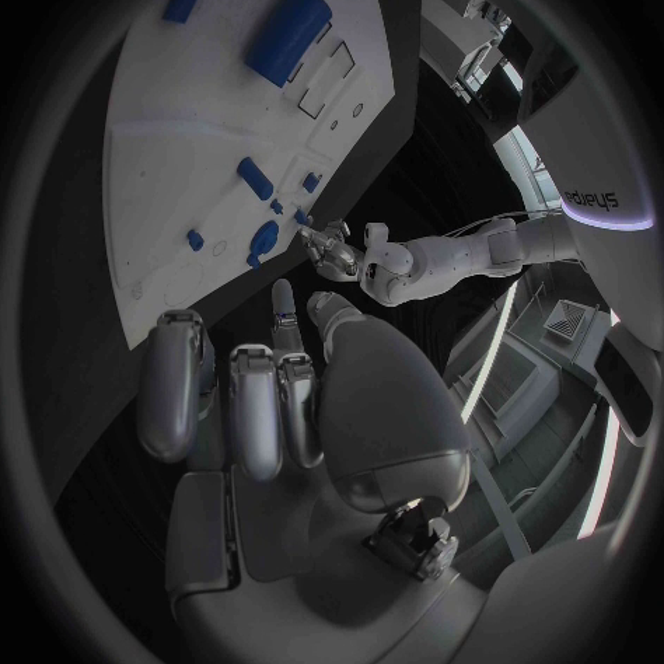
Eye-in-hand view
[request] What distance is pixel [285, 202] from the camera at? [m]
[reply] Approx. 0.269 metres.
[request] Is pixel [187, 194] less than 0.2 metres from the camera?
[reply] Yes.
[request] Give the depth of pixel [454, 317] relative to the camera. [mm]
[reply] Approx. 1544 millimetres.
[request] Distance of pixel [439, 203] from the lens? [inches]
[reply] Approx. 49.3 inches.
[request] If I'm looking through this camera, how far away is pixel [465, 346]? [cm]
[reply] Approx. 291.9 centimetres.
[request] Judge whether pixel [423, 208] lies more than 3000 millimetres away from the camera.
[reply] No.
